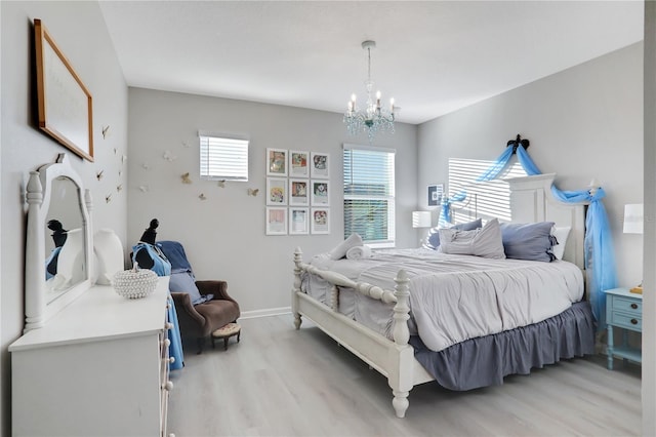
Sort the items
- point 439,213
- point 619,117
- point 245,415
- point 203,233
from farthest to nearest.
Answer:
point 439,213, point 203,233, point 619,117, point 245,415

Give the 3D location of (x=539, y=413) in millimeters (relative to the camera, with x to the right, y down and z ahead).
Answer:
(1335, 1232, 2270)

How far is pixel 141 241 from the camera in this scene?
3312mm

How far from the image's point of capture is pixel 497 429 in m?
2.11

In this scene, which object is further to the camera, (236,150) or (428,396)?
(236,150)

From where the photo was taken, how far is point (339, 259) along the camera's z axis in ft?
11.4

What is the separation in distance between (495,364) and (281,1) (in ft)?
9.45

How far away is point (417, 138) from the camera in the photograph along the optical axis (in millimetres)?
5668

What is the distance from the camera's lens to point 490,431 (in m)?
2.09

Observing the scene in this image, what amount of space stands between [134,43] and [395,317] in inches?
118

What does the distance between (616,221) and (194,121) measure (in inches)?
175

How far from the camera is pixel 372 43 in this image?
2941mm

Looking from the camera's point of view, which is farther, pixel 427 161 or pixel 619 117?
pixel 427 161

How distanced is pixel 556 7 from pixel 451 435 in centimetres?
288

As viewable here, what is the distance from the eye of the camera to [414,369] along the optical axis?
7.47ft

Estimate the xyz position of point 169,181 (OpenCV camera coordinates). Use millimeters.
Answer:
(-1833, -433, 4164)

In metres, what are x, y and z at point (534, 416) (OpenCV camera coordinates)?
(1.28, 1.23, 2.23)

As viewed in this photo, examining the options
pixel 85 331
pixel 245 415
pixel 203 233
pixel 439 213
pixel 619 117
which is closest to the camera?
pixel 85 331

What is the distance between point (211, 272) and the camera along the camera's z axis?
4328mm

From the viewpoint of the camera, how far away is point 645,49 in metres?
0.79

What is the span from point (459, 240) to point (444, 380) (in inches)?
72.0

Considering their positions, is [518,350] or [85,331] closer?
[85,331]

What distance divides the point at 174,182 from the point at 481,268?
3383 mm
